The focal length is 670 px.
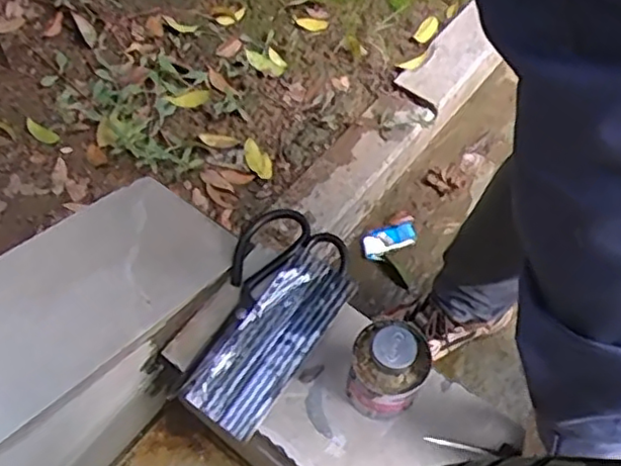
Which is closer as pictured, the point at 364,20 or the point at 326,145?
the point at 326,145

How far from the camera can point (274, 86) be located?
3.803ft

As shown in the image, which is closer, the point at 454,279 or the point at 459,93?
the point at 454,279

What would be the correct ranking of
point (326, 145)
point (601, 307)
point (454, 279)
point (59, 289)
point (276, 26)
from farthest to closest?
point (276, 26) > point (326, 145) > point (454, 279) > point (59, 289) > point (601, 307)

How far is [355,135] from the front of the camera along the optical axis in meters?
1.12

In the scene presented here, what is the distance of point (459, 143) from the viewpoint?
48.97 inches

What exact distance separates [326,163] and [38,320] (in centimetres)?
60.9

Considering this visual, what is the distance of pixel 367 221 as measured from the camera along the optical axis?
3.720 ft

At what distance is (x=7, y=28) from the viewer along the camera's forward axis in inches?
42.33

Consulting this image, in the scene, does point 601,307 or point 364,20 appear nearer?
point 601,307

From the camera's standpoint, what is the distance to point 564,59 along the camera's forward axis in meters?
0.30

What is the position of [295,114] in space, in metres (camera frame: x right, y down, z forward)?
(-0.025, -0.198, 1.140)

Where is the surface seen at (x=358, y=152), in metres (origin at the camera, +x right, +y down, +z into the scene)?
(0.076, -0.130, 1.100)

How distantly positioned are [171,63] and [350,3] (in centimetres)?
36.3

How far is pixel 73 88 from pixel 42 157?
13.1 centimetres

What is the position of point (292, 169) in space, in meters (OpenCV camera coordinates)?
(-0.029, -0.100, 1.069)

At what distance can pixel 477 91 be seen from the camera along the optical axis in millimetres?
1300

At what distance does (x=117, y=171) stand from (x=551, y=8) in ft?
2.66

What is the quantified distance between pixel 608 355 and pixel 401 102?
0.83 metres

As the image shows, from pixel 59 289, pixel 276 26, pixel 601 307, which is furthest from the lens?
pixel 276 26

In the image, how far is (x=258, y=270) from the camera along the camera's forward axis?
0.67 metres

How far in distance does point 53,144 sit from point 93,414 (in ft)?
1.82

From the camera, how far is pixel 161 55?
1.13m
